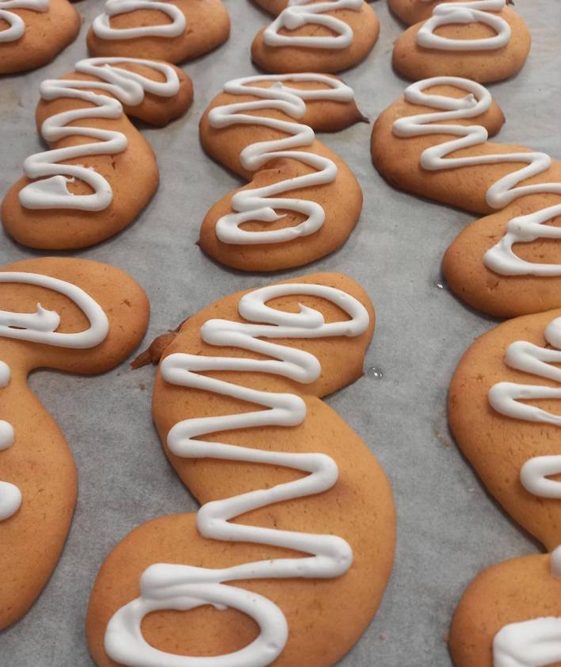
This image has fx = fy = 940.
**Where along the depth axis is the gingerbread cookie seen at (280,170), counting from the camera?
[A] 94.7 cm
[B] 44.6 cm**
[B]

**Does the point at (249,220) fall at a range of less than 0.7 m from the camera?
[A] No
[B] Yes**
[B]

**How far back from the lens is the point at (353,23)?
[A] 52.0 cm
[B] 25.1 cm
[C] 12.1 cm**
[A]

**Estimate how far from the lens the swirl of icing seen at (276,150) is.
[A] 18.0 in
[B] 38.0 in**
[A]

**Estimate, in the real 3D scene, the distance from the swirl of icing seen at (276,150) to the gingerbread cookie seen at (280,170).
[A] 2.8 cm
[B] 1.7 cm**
[B]

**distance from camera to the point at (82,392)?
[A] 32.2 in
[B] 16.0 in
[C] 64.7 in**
[B]

